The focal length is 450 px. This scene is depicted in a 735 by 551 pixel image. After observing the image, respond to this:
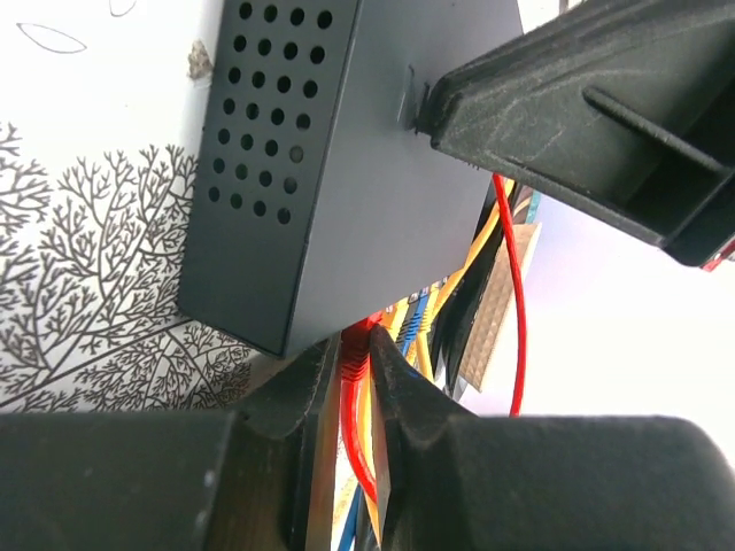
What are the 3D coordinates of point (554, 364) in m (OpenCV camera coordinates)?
(0.314, 0.136, 0.719)

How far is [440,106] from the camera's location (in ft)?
0.32

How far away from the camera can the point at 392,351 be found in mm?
115

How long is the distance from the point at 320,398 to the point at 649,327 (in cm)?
69.9

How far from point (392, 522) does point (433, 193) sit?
0.292ft

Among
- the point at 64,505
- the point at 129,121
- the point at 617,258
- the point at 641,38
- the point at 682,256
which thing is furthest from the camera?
the point at 617,258

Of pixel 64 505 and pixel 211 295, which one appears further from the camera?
pixel 211 295

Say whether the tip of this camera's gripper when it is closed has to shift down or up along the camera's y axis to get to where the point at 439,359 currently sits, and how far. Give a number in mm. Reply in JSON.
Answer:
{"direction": "down", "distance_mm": 44}

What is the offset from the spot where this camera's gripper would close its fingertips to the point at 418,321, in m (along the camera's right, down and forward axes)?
(0.029, 0.001, 0.054)

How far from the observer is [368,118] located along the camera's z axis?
7.9 cm

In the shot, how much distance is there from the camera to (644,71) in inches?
4.02

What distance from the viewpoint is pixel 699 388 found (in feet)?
2.05

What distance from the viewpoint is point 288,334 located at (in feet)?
0.26

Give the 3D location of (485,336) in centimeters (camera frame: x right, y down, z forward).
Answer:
(9.5, 4.3, 33.9)

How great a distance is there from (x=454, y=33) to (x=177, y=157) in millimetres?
71

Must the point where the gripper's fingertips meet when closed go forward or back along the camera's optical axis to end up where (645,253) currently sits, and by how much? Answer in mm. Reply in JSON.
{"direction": "forward", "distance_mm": 457}

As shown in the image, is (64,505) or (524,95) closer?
(64,505)

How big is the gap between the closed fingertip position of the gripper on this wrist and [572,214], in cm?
57.5

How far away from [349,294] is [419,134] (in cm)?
4.1

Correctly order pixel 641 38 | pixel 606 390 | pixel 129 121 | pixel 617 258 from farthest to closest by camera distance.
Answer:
pixel 606 390
pixel 617 258
pixel 641 38
pixel 129 121

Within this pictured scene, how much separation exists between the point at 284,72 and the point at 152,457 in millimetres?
59

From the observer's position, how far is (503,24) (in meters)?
0.14

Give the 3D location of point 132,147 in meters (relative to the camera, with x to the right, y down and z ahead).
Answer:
(-0.034, -0.020, 0.067)

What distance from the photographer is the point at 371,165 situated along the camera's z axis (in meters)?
0.09

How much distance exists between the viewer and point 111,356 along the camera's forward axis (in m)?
0.08

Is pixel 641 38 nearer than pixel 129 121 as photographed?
No
